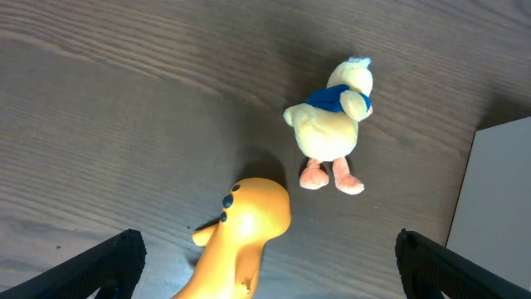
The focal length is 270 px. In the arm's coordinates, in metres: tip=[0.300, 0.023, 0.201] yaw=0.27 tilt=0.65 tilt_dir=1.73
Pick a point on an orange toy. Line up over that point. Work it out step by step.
Orange toy: at (255, 219)
Where the gripper would land: (253, 218)
Offset right in the picture ≈ 0.003 m
Offset up in the picture ≈ -0.002 m
Picture right, in the arm's axes = (cos(yaw), sin(yaw)) = (cos(0.27), sin(0.27)) = (0.964, 0.267)
Picture up, in the arm's axes = (-sin(yaw), cos(yaw)) = (-0.267, 0.964)
Move = offset right · picture right + offset up · picture up = 0.003 · (0.964, 0.267) + (-0.002) · (-0.267, 0.964) = (0.003, -0.001) m
Goal = tip + move = (0.300, 0.023) + (0.003, -0.001) = (0.303, 0.022) m
Length of the move = √(0.003² + (-0.001)²) = 0.003 m
Lined up to begin with (within 0.02 m)? 0.003 < 0.02, so yes
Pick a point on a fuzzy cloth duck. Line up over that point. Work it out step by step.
Fuzzy cloth duck: at (323, 119)
Where the gripper would land: (253, 218)
Offset right in the picture ≈ 0.067 m
Offset up in the picture ≈ 0.092 m
Picture right, in the arm's axes = (cos(yaw), sin(yaw)) = (cos(0.27), sin(0.27)) = (0.964, 0.267)
Picture up, in the arm's axes = (-sin(yaw), cos(yaw)) = (-0.267, 0.964)
Move = offset right · picture right + offset up · picture up = 0.067 · (0.964, 0.267) + 0.092 · (-0.267, 0.964) = (0.040, 0.107) m
Goal = tip + move = (0.300, 0.023) + (0.040, 0.107) = (0.340, 0.130) m
Length of the move = √(0.040² + 0.107²) = 0.114 m
Lined up to begin with (within 0.02 m)? 0.114 ≥ 0.02, so no
